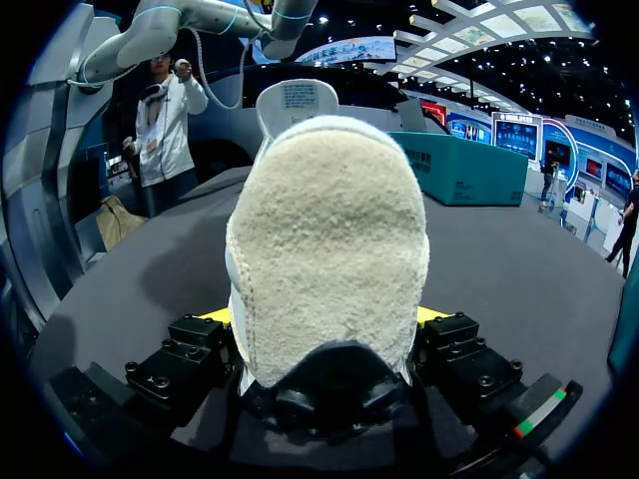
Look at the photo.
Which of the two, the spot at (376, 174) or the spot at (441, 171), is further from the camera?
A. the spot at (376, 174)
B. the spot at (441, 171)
B

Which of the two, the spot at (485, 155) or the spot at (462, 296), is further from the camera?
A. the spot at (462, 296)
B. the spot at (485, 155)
B

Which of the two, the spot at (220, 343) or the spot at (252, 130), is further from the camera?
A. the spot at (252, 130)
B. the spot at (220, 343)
A

